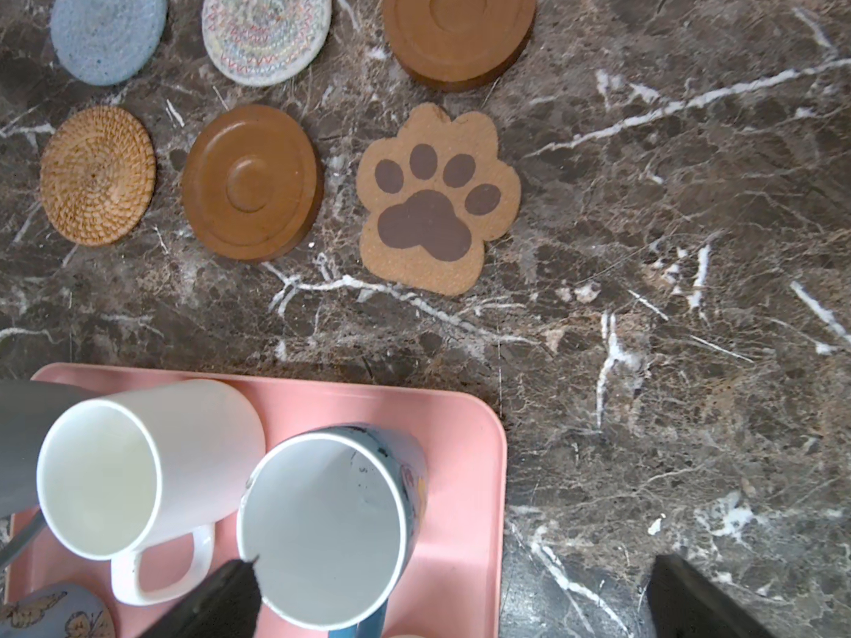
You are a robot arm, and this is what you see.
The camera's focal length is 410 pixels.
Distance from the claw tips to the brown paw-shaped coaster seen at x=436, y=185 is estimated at 24.6 cm.
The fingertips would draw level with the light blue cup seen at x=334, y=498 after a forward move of 12.7 cm.
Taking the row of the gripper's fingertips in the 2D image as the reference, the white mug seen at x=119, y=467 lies above it.
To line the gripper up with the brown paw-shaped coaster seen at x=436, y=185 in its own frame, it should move 0.9 cm left and 5.3 cm up.
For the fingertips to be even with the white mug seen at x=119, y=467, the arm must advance 13.7 cm.
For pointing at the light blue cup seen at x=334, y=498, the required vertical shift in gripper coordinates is down.
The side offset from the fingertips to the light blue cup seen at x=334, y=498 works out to 7.2 cm left.
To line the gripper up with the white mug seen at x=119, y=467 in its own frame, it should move 20.7 cm left and 9.1 cm down.
